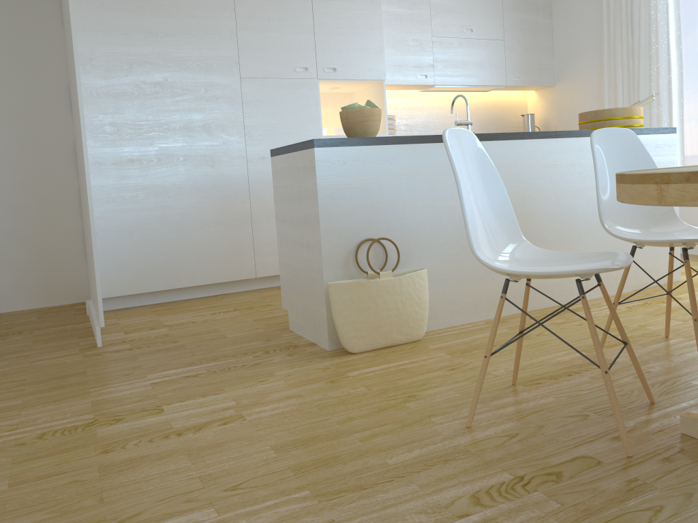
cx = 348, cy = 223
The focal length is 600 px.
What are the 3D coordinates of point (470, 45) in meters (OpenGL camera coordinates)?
(1.10, 1.60, -5.43)

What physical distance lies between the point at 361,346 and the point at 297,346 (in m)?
0.36

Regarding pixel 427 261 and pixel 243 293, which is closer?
pixel 427 261

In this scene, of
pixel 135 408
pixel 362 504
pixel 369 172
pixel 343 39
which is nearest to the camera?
pixel 362 504

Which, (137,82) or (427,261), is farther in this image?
(137,82)

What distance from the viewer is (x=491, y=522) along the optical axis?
1.29 metres

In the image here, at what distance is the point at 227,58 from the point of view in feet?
14.0

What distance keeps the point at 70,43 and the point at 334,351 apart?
2.14 meters

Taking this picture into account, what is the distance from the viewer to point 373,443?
1.72 m

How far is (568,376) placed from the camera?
2169 mm

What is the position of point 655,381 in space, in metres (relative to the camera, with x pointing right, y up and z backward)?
(1.05, -0.54, -2.06)

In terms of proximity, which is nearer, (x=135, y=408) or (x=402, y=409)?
(x=402, y=409)

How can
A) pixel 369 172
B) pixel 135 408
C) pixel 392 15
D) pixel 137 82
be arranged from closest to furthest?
pixel 135 408 → pixel 369 172 → pixel 137 82 → pixel 392 15

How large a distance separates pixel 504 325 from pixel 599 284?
3.78 ft

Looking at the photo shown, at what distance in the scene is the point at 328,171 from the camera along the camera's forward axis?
2.68m

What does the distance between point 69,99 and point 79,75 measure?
157 cm

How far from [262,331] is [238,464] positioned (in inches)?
59.6

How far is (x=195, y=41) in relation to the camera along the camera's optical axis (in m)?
4.18

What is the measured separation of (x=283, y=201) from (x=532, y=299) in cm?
142

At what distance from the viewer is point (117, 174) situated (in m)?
3.98

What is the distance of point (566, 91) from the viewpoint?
5.76m

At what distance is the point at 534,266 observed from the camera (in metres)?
1.88

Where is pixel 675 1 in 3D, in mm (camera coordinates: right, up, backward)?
(2525, 1724, -4670)
